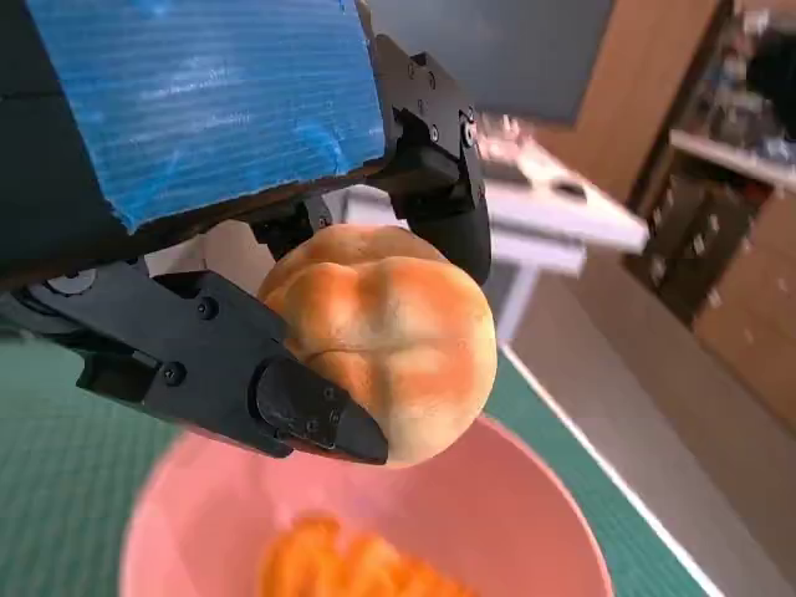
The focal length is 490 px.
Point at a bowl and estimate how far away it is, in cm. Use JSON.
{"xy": [485, 513], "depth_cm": 26.7}
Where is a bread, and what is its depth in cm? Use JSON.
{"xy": [388, 320], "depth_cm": 10.9}
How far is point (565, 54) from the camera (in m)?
1.11
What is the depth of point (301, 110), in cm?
6.7
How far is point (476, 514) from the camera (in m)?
0.27
